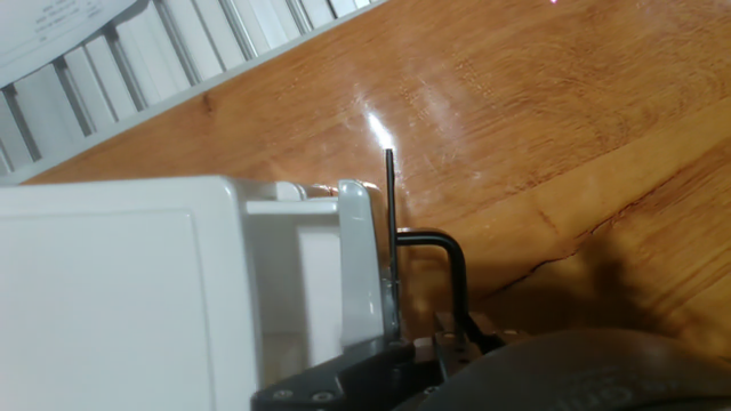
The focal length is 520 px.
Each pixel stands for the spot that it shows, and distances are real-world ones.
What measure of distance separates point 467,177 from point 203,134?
19.7 centimetres

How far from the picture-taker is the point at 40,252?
0.593 ft

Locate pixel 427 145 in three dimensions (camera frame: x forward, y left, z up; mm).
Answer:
(374, -40, 45)

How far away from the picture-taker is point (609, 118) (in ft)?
1.199

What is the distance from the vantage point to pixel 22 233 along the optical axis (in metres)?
0.181

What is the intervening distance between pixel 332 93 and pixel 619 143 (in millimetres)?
207

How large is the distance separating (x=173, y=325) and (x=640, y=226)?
0.320m

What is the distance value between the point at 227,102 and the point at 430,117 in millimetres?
149

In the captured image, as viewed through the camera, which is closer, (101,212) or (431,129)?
(101,212)

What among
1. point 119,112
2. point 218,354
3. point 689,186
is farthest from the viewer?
point 119,112

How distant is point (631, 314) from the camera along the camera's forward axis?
36.8 cm

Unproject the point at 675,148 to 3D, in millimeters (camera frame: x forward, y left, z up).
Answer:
(364, -212, 41)

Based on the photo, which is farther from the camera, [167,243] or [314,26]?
[314,26]

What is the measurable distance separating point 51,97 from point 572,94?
0.386 m

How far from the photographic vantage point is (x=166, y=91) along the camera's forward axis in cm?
38.9

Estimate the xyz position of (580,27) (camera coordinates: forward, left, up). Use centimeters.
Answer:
(36.6, -14.7, 12.7)

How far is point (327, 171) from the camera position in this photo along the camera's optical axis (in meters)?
0.378

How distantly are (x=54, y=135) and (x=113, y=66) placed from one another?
6.9 cm

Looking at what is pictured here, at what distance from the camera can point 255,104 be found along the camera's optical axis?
38.1 centimetres

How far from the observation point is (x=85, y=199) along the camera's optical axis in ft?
0.590

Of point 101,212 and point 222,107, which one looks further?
point 222,107

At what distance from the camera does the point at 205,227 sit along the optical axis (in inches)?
6.98

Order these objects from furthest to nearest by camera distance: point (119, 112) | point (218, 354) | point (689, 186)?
1. point (119, 112)
2. point (689, 186)
3. point (218, 354)
